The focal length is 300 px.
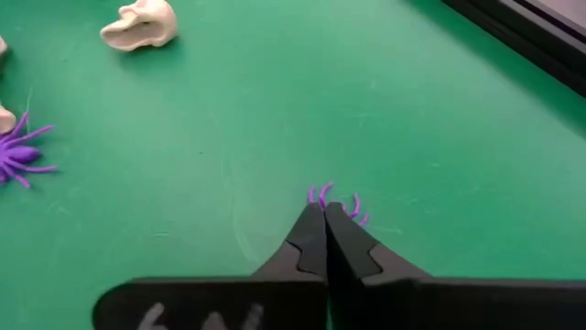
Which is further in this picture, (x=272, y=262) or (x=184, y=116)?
(x=184, y=116)

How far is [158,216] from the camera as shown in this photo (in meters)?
0.11

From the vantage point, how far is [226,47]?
15.0cm

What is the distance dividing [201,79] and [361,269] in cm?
11.5

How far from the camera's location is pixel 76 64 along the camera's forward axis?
0.456 feet

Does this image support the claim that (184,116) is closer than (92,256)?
No

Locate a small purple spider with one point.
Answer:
(356,210)

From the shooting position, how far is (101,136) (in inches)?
4.84

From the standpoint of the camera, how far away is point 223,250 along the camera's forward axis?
0.11 meters

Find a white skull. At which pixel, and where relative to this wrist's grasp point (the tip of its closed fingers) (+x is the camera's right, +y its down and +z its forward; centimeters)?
(138, 26), offset (-8.5, -8.5, 3.1)

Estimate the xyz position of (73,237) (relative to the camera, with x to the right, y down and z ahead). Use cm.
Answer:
(-7.9, 2.5, 10.5)

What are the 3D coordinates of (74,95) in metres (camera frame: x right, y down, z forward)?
(-0.098, -0.031, 0.131)

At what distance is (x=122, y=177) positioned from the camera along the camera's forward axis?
0.380 feet

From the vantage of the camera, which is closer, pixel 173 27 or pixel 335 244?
pixel 335 244

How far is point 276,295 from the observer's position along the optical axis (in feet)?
0.12

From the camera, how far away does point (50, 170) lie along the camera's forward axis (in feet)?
0.38

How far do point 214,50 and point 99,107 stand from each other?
0.06m

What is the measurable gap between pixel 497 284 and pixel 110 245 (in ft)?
0.38
